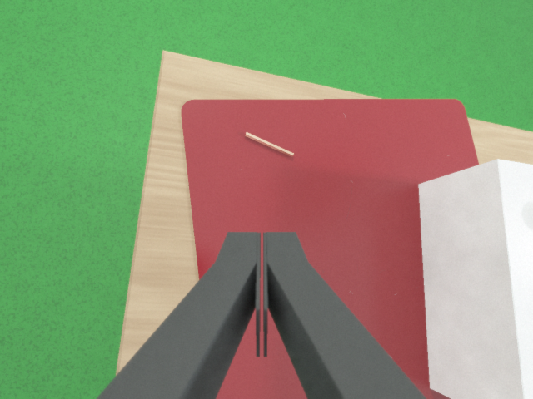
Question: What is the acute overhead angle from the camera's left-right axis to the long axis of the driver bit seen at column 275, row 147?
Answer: About 20°

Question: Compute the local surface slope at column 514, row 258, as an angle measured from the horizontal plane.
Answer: About 0°

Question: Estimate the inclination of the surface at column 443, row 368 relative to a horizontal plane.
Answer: About 90°

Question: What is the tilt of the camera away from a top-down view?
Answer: About 19°

